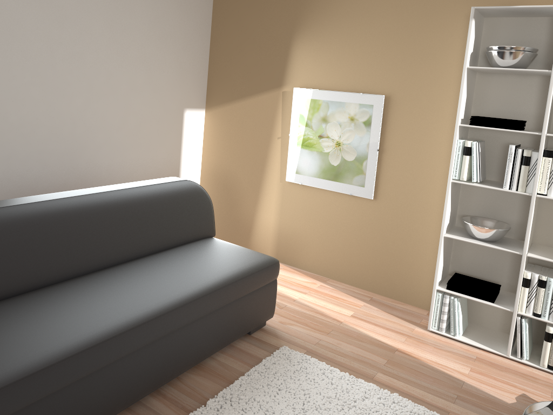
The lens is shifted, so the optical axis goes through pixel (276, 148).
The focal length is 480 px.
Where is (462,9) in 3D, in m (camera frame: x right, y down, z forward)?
(1.29, -0.97, 3.31)

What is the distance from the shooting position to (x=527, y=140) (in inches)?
123

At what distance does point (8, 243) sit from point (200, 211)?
1.29 m

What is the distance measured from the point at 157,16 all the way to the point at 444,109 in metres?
2.44

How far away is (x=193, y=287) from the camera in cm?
247

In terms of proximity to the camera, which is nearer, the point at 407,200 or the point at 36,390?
the point at 36,390

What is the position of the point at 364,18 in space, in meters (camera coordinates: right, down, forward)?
(0.68, -1.02, 3.71)

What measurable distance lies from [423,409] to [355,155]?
1896 mm

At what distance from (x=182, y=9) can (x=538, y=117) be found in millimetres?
2966

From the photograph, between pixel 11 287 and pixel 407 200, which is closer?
pixel 11 287

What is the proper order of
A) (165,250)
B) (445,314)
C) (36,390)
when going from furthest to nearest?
(445,314) > (165,250) > (36,390)

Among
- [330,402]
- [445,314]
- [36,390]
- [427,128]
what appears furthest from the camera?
[427,128]

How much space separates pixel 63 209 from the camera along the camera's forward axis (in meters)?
2.52

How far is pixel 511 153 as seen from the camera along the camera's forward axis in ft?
9.53

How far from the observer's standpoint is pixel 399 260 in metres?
3.65

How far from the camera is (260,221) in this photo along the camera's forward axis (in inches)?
172

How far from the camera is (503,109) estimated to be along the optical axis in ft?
10.5

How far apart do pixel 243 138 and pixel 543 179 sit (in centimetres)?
250

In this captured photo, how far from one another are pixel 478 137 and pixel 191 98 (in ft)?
8.33

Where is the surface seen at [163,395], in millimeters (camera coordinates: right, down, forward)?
(-552, 1207, 2328)

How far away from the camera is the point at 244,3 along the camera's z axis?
14.2 feet

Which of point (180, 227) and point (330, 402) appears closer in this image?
point (330, 402)

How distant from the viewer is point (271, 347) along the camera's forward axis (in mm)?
2847
